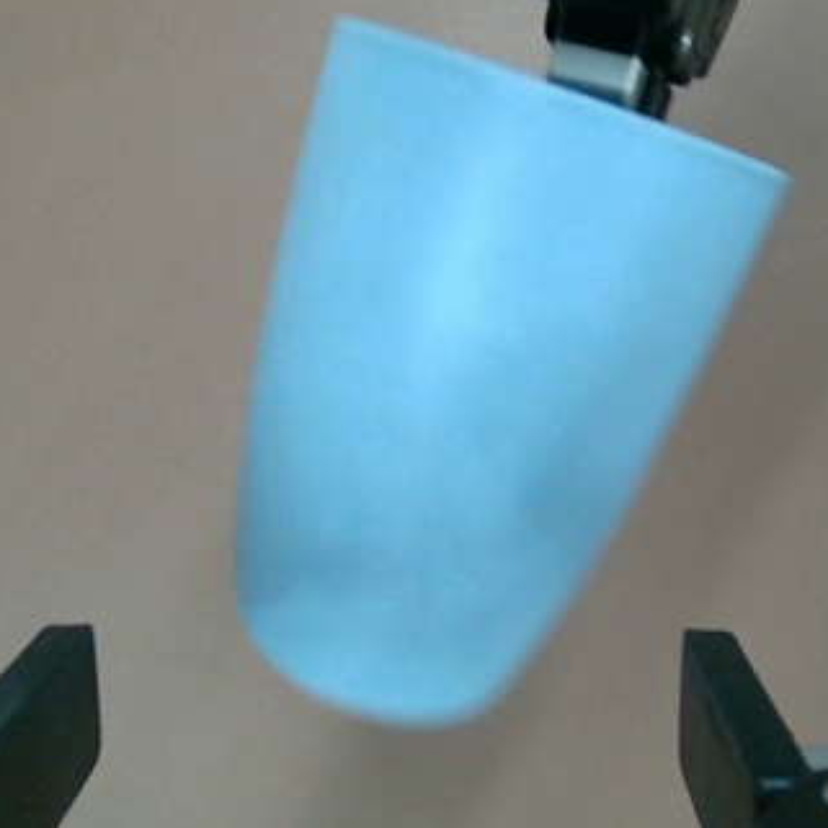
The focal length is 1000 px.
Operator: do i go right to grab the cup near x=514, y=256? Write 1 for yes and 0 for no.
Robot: 1
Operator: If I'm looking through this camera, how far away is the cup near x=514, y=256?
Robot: 19.3 centimetres
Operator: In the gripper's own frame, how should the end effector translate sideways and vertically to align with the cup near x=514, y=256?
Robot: right 2.2 centimetres, up 7.0 centimetres
